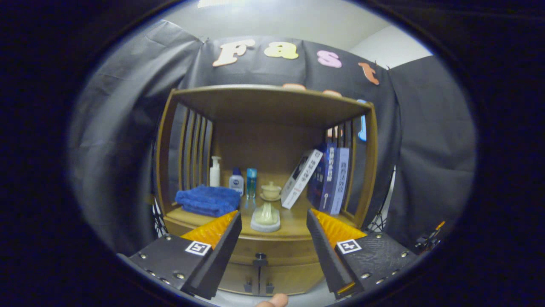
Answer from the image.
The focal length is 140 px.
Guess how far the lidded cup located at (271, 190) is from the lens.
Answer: 54 centimeters
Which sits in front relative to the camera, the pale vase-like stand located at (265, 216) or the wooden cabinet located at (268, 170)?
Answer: the pale vase-like stand
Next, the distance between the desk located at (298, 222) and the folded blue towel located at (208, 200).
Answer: 27 centimeters
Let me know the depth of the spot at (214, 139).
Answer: 63 centimeters
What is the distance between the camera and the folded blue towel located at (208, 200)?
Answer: 35 centimeters
